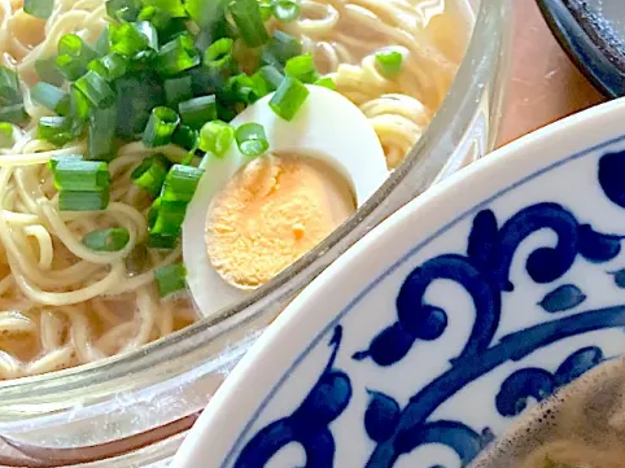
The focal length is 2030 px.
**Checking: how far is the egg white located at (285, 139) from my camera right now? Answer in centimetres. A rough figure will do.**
41 cm

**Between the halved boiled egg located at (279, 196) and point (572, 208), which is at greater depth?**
the halved boiled egg located at (279, 196)

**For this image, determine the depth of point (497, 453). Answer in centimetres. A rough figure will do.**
33 cm

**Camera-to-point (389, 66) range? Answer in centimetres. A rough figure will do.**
43 cm

